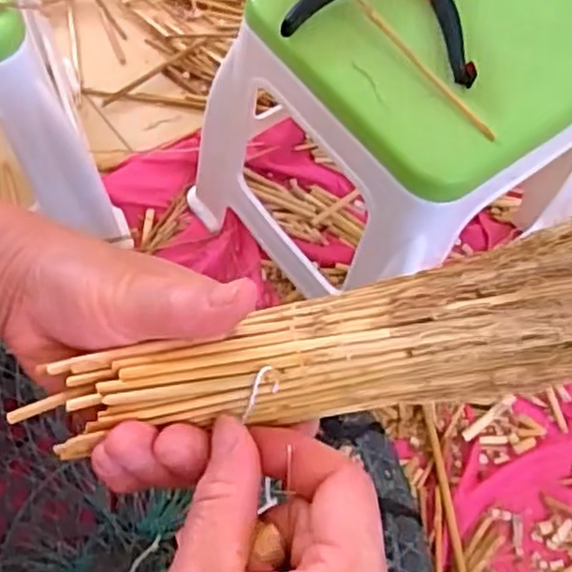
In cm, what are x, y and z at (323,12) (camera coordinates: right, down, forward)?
(2.8, -20.9, 51.9)

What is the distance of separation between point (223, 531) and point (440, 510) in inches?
20.51

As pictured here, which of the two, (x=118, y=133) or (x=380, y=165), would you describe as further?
(x=118, y=133)

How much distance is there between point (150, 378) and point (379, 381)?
7.7 cm

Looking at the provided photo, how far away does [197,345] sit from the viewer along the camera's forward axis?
0.803 ft

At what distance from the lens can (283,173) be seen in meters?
0.835

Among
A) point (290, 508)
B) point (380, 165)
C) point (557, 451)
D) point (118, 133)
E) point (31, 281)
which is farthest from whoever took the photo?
point (118, 133)

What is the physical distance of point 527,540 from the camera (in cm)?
69.9

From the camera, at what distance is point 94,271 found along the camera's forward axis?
257mm

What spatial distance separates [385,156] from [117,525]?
30.5cm

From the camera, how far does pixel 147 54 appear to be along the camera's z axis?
91.2cm

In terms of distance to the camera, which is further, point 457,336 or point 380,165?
point 380,165

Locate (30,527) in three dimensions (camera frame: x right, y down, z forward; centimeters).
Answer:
(-16.1, 14.9, 45.2)

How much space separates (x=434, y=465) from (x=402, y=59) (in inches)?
15.91

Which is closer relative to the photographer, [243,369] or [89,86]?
[243,369]

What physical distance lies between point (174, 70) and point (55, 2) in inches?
8.40

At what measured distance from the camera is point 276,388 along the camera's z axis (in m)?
0.241

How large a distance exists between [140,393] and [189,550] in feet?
0.177

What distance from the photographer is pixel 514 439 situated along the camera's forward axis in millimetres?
736

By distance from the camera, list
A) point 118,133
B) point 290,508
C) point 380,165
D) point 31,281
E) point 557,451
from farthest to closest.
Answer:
point 118,133, point 557,451, point 380,165, point 31,281, point 290,508

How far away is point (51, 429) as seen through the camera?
1.555ft

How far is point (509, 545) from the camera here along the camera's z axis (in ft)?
2.279

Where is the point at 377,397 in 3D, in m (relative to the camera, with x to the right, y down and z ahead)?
(0.031, 0.037, 0.247)
